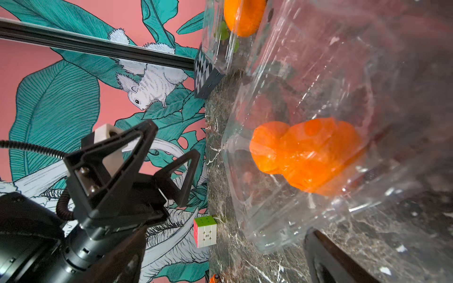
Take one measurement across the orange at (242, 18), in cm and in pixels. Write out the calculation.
True span ≈ 5.3 cm
Endpoints: (224, 18), (261, 18)
Span in pixels = 261 − 224 = 37 px
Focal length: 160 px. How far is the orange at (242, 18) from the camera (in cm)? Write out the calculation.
Depth = focal length × true span / span in pixels = 160 × 5.3 / 37 = 22.9 cm
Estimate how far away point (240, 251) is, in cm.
31.8
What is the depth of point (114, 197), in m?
0.128
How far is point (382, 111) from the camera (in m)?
0.114
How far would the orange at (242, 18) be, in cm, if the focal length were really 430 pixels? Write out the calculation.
Depth = focal length × true span / span in pixels = 430 × 5.3 / 37 = 61.6 cm
